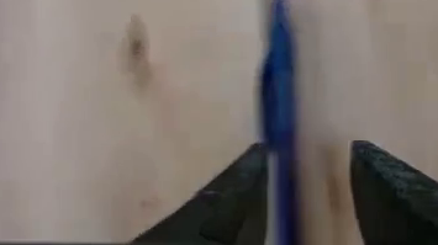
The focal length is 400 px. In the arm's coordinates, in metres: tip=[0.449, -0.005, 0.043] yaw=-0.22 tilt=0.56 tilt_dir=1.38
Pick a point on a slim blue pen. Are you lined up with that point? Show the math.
Slim blue pen: pixel (278, 86)
Where the gripper would land: (299, 159)
Error right in the picture ≈ -0.008 m
Error up in the picture ≈ 0.028 m
Picture right, in the arm's axes = (cos(yaw), sin(yaw)) = (cos(-0.22), sin(-0.22)) = (0.976, -0.218)
Picture up, in the arm's axes = (-sin(yaw), cos(yaw)) = (0.218, 0.976)
Move = error right · picture right + error up · picture up = -0.008 · (0.976, -0.218) + 0.028 · (0.218, 0.976) = (-0.002, 0.029) m
New position = tip + move = (0.449, -0.005) + (-0.002, 0.029) = (0.447, 0.024) m
Distance to move = √((-0.002)² + 0.029²) = 0.029 m
Lined up (within 0.02 m)? 0.029 ≥ 0.02, so no
